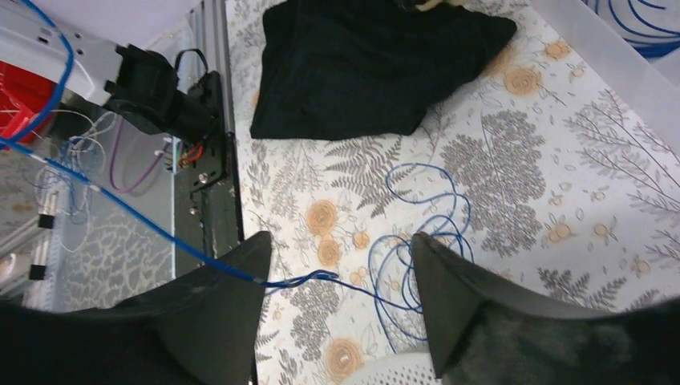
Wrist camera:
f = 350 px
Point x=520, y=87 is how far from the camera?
~32 cm

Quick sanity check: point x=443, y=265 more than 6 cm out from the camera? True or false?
true

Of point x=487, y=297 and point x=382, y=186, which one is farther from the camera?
point x=382, y=186

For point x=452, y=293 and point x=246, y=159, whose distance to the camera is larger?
point x=246, y=159

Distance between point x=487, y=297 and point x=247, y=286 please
~7 cm

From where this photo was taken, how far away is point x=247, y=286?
~11 cm

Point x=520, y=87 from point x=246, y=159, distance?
~34 cm

